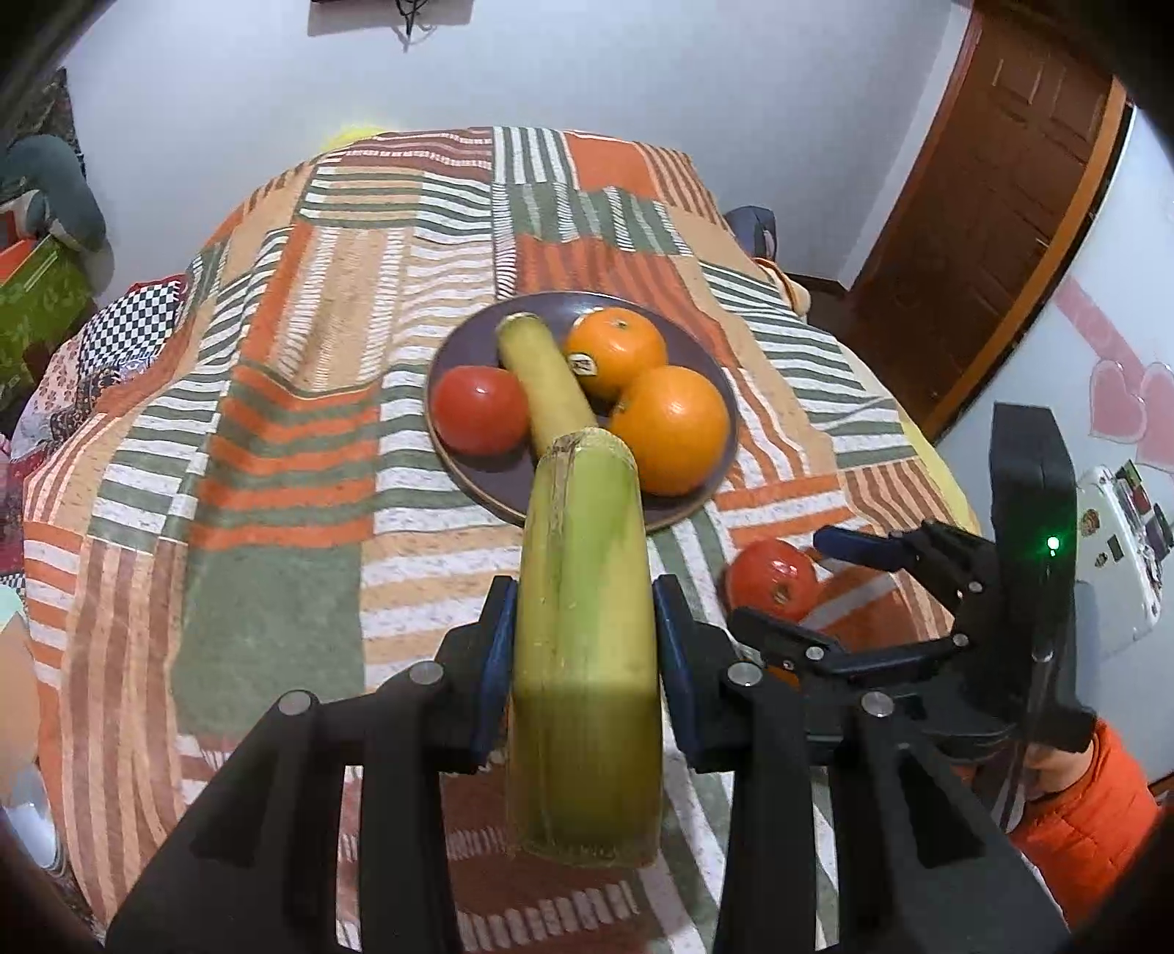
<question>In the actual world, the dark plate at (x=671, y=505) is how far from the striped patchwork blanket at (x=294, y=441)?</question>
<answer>22.4 cm</answer>
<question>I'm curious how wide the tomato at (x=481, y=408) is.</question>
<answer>4.9 cm</answer>
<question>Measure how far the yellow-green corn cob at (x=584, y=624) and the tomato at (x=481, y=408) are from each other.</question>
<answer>14.0 cm</answer>
